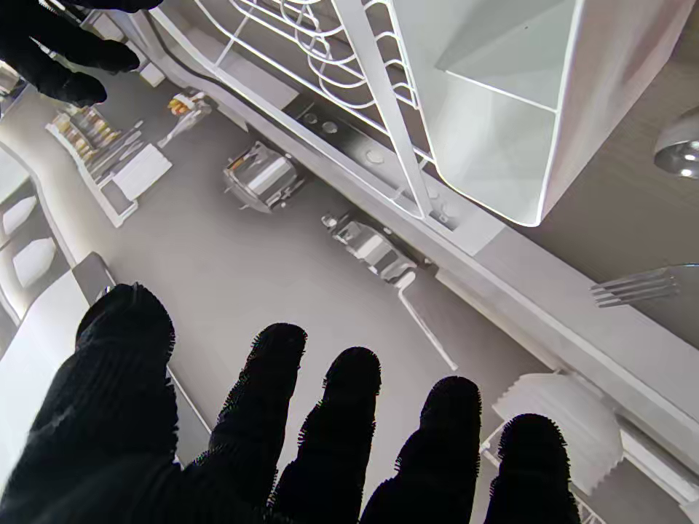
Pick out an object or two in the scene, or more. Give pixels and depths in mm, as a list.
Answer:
- fork (657,282): 219 mm

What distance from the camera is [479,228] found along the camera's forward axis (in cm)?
50.5

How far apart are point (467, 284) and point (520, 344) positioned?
3.36 inches

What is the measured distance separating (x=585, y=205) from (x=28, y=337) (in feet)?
2.598

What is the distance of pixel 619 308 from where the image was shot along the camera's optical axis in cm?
43.8

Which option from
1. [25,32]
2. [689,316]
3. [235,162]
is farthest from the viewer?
[235,162]

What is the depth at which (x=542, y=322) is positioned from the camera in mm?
451

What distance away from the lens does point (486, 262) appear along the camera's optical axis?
489mm

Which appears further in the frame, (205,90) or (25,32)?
(205,90)

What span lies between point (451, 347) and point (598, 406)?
0.474 feet

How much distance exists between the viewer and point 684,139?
0.426ft

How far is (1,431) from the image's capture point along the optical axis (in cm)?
56.6

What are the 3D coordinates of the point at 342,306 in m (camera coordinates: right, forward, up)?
(-0.011, 0.503, -0.056)

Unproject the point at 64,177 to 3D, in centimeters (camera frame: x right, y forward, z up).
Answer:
(-56.7, 73.0, 16.8)

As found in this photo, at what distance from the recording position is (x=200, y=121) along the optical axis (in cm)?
69.5

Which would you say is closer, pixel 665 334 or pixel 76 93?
pixel 76 93

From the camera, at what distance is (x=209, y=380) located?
0.495 m

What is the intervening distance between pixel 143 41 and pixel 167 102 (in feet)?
0.625
